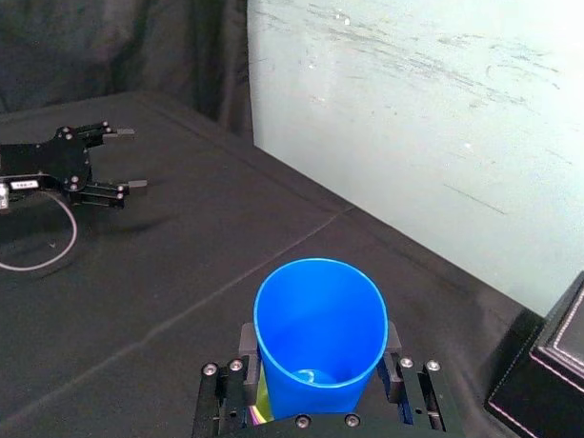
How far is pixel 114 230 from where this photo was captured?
1.536 feet

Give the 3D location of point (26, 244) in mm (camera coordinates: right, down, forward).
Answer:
(-309, 29, 433)

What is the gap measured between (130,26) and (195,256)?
22.52 inches

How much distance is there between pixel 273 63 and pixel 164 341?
2.598 feet

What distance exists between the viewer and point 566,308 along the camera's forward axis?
30.3 cm

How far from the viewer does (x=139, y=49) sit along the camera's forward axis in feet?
2.580

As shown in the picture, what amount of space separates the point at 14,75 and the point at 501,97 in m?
0.838

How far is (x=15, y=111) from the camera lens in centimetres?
69.8

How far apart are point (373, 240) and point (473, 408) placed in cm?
22.9

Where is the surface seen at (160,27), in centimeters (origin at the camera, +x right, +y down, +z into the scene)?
(-27.7, -40.5, 79.0)

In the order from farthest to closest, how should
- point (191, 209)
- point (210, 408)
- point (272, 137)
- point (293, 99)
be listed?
point (272, 137) → point (293, 99) → point (191, 209) → point (210, 408)

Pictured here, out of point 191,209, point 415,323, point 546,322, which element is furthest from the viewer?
point 191,209

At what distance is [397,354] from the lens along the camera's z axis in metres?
0.162

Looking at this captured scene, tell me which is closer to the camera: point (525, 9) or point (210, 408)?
point (210, 408)

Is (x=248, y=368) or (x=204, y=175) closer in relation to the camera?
(x=248, y=368)

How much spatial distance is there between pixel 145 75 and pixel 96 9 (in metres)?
0.149

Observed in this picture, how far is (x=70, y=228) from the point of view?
0.461 meters

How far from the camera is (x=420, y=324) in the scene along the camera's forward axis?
0.395m

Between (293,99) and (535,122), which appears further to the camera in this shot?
(293,99)

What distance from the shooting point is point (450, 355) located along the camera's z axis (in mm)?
366

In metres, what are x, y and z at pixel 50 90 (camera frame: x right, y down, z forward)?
(-0.465, -0.246, 0.719)

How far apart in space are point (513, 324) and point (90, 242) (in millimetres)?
492

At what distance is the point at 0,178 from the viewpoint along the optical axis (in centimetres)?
34.8
